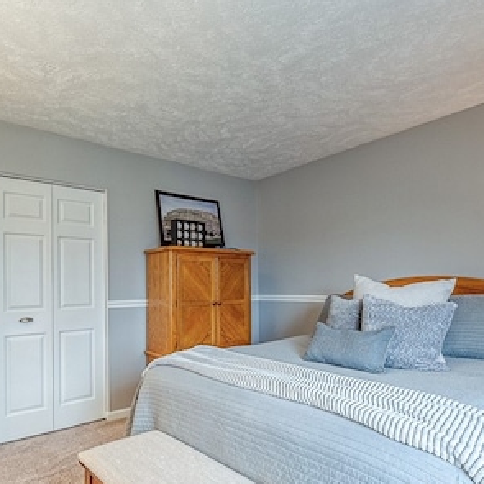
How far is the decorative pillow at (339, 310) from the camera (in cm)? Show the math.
Endpoints: (317, 319), (360, 318)
Actual size ≈ 27.3 cm
Apparent size = √((360 − 317)² + (319 − 318)²) = 43 px
Focal length ≈ 390 px
Distance from the camera = focal length × actual size ÷ apparent size = 390 × 27.3 ÷ 43 = 247.6 cm
